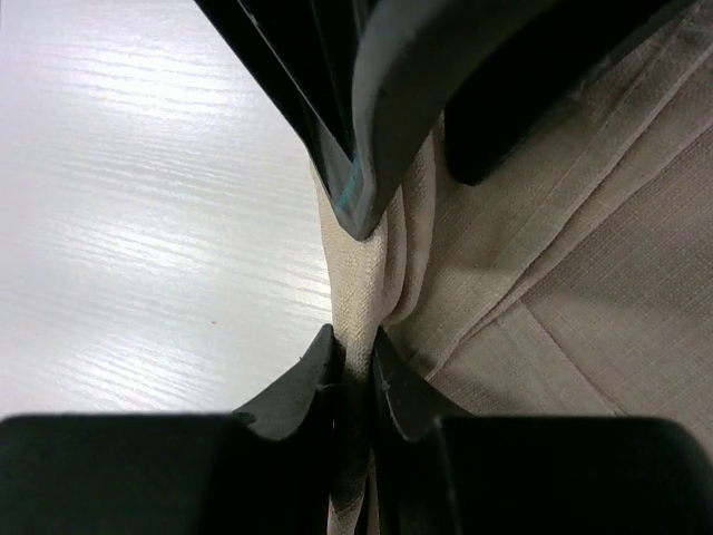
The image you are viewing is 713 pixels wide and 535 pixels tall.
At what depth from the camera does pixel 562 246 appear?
0.411 ft

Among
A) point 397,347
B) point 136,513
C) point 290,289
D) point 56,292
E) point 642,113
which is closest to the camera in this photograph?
point 136,513

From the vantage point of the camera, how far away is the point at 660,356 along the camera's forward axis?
0.118m

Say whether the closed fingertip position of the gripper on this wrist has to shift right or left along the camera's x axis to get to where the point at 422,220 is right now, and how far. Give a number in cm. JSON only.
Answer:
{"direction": "right", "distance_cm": 2.1}

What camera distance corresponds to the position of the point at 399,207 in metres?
0.118

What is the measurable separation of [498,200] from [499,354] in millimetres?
48

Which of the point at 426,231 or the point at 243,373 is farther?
the point at 243,373

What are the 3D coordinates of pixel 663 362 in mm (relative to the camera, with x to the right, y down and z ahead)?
(85, 26, 118)

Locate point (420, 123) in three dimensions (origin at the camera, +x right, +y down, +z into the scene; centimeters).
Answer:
(1.0, -2.3, 6.7)

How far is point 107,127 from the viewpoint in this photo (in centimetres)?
19.6

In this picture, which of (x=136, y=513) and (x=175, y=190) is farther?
(x=175, y=190)

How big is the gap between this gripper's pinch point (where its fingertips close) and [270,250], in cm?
4.5

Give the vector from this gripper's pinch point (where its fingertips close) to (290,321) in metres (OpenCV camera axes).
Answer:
(-0.023, 0.000, 0.018)

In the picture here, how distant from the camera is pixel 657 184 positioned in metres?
0.116

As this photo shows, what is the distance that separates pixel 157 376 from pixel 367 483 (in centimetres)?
11.9

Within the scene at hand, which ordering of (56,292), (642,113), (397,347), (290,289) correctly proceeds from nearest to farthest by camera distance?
(642,113) → (397,347) → (290,289) → (56,292)

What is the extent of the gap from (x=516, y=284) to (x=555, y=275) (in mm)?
11

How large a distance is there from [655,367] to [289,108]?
0.119m

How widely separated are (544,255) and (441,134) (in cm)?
4.7

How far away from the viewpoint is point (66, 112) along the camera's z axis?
205mm

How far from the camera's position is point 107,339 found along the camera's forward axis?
20.9 cm

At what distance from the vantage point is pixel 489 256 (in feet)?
0.438

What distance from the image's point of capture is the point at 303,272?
0.534ft

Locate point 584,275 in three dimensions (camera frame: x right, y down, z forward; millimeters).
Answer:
(66, 2, 124)

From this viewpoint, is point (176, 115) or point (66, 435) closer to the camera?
point (66, 435)

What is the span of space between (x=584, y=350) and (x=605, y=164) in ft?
0.174

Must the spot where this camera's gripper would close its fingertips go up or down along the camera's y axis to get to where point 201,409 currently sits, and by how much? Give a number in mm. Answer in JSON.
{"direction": "down", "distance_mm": 41}
